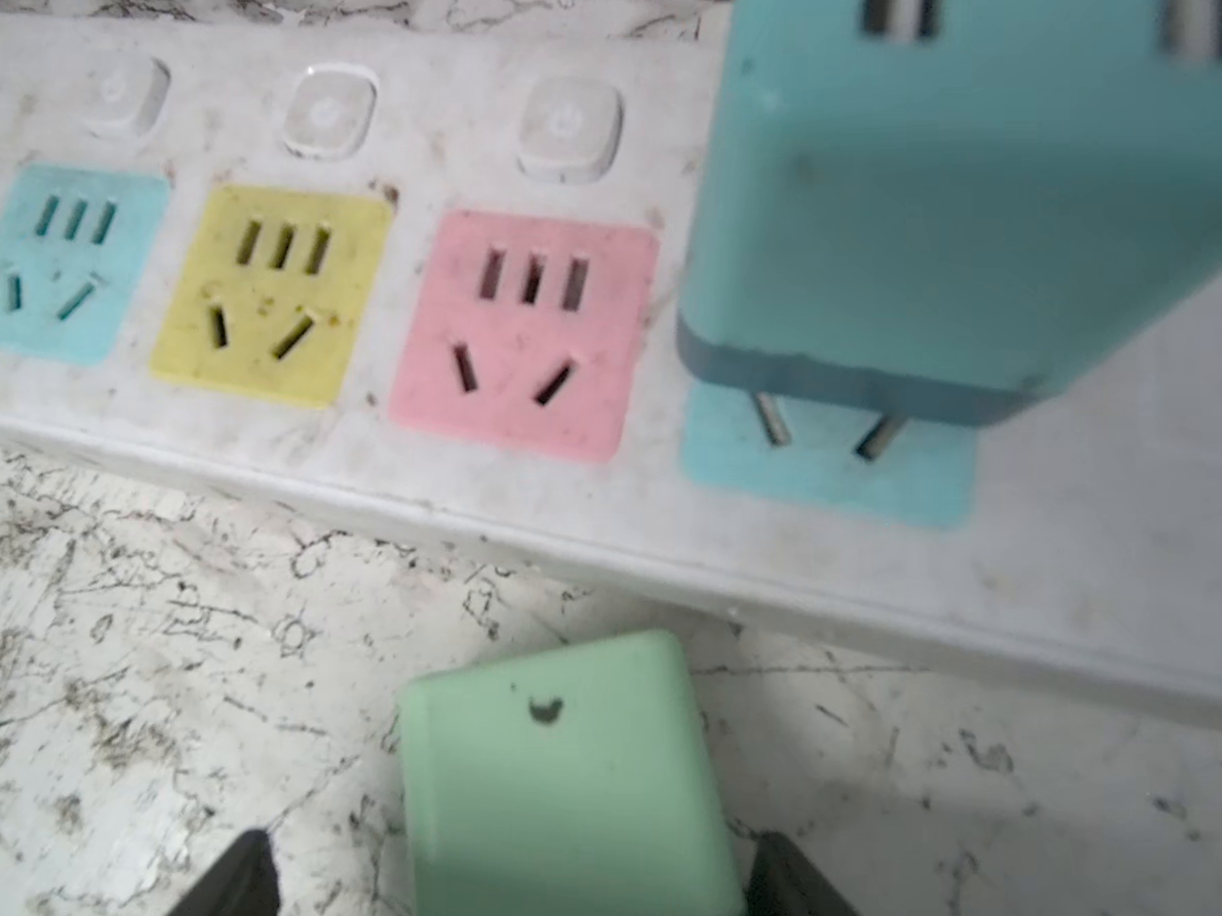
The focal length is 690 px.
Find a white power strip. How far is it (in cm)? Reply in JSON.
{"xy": [1160, 551], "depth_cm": 7.7}
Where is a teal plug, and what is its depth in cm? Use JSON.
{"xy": [1032, 156], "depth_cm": 4.6}
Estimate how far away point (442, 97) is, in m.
0.114
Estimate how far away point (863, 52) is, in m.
0.048
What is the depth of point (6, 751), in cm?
13.4
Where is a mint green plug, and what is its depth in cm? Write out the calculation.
Location: (573, 807)
Edges: (412, 882), (729, 837)
Span in the image = sqrt((729 - 412)^2 + (882 - 837)^2) = 320 px
Actual span ≈ 3.9 cm
Depth = focal length * actual span / span in the image = 690 * 3.9 / 320 = 8.4 cm
